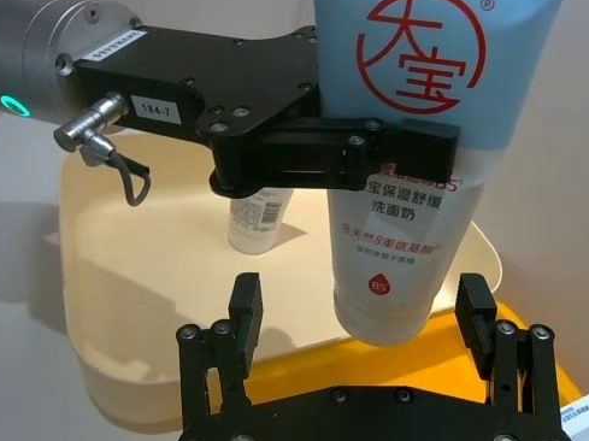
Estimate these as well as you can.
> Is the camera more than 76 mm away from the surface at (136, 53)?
yes
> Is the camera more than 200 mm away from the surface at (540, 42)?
no
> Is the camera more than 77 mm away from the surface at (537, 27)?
yes
